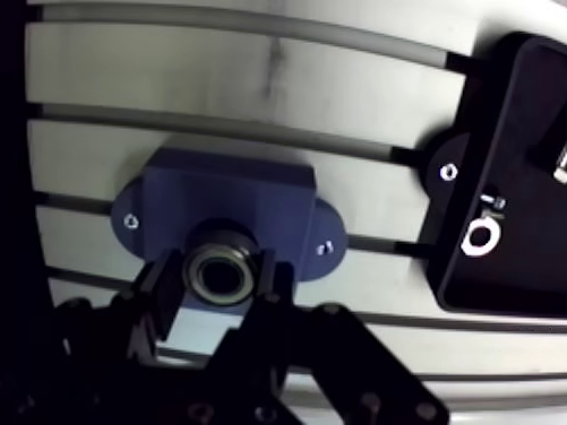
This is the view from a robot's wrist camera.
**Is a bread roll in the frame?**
No.

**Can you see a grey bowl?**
No.

